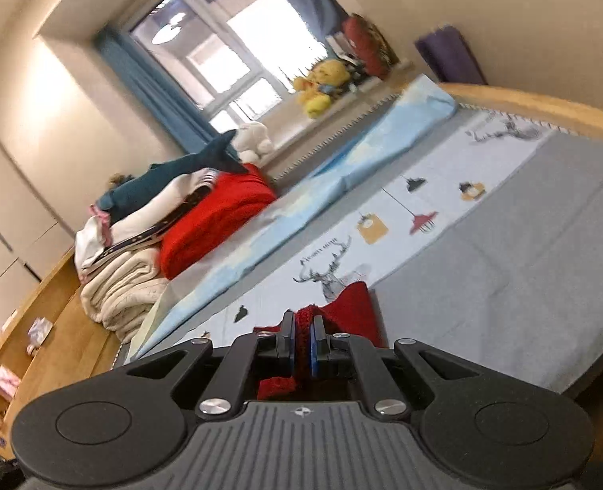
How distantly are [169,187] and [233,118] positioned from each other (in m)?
1.382

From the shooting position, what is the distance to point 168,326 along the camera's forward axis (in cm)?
113.5

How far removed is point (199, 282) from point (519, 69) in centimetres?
165.8

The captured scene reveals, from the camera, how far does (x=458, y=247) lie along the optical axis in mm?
495

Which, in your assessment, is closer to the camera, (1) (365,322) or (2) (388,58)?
(1) (365,322)

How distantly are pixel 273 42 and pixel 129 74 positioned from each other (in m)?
1.172

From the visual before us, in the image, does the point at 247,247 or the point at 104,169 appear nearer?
the point at 247,247

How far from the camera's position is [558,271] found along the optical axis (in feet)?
1.023

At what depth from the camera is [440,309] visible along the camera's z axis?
0.434 meters

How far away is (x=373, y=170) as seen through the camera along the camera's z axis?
0.943 meters

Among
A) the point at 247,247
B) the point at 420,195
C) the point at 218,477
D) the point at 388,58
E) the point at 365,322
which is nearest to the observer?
the point at 218,477

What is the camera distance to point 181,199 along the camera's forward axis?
119.5 cm

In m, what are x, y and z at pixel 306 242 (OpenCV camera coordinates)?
(0.016, -0.008, 0.910)

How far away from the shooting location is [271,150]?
160.5 centimetres

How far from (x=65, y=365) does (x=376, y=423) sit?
5.423 feet

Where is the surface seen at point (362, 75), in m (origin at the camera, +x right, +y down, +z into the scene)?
(0.345, -0.970, 1.485)

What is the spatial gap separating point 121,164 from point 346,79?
54.94 inches

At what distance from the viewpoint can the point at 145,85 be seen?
1806mm

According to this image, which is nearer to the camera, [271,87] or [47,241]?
[47,241]

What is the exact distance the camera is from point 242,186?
120.2 centimetres

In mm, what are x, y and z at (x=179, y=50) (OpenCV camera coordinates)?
(-1022, -1627, 1955)

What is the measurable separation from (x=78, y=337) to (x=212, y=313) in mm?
948

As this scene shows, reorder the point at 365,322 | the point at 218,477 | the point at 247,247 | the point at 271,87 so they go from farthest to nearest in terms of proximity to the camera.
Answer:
1. the point at 271,87
2. the point at 247,247
3. the point at 365,322
4. the point at 218,477
